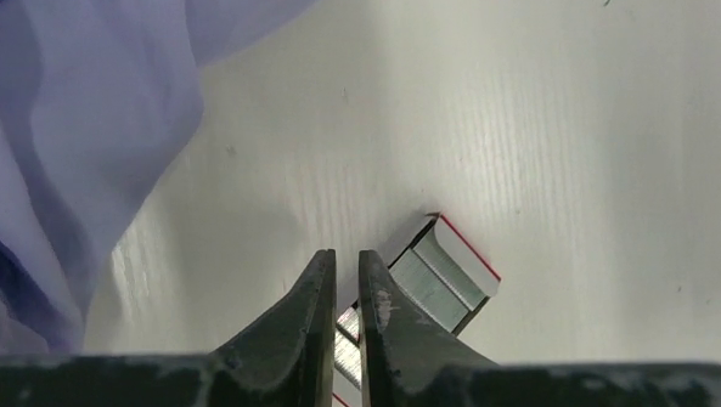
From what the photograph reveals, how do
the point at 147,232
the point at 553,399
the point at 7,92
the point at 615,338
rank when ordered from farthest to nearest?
the point at 615,338
the point at 147,232
the point at 7,92
the point at 553,399

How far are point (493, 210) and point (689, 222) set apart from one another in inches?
4.29

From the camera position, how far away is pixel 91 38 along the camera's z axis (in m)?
0.122

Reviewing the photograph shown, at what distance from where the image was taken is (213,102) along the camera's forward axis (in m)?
0.169

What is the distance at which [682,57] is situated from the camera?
0.235 metres

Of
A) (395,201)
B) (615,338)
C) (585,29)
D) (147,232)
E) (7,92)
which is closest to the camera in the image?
(7,92)

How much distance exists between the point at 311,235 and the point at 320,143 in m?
0.032

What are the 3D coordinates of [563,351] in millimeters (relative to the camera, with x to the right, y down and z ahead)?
(88, 64, 229)

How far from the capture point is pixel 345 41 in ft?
0.596

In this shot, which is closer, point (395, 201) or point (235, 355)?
point (235, 355)

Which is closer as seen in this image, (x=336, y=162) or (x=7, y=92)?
(x=7, y=92)

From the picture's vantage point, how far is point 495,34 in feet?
0.660

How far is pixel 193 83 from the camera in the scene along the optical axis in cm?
13.0

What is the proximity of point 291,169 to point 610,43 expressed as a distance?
0.481 feet

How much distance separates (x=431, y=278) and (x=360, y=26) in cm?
9.4

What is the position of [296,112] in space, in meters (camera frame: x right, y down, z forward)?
(-0.022, -0.031, 0.179)

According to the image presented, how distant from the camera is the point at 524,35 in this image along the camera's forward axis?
0.206 metres

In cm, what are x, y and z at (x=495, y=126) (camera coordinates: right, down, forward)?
(5.3, -3.0, 20.6)

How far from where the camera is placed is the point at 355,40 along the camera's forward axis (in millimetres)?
183

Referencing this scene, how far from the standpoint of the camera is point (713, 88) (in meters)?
0.243

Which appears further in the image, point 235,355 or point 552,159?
point 552,159

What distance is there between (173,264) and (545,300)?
150mm

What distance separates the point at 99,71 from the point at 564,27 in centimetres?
17.5
